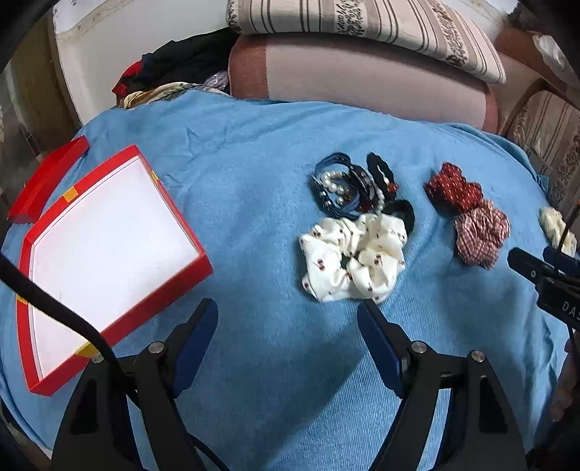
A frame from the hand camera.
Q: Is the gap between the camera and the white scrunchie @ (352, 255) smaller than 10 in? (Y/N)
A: Y
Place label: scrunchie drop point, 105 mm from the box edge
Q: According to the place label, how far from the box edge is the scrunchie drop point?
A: The drop point is 105 mm from the box edge.
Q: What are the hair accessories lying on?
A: They are lying on a bed covered with a blue sheet.
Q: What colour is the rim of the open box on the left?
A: The rim of the box is red.
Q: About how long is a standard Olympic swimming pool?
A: A standard Olympic swimming pool is 50 metres long.
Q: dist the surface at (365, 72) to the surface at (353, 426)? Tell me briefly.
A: Just about 23.2 in.
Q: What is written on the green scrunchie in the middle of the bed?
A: The scrunchie in the middle is cream-white, with dark dots and no writing.
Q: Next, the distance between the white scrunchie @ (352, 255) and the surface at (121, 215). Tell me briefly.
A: Somewhere around 9.9 in.
